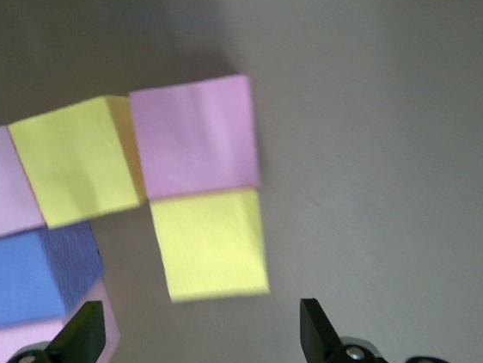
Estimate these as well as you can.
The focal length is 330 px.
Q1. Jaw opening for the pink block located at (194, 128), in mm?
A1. ~62 mm

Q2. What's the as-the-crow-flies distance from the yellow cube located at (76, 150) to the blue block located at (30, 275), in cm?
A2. ~8.4 cm

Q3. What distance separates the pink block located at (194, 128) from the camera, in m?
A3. ~0.175 m

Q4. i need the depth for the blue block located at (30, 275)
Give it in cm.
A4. ~19.8 cm

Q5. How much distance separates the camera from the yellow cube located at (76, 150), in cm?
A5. ~18.0 cm

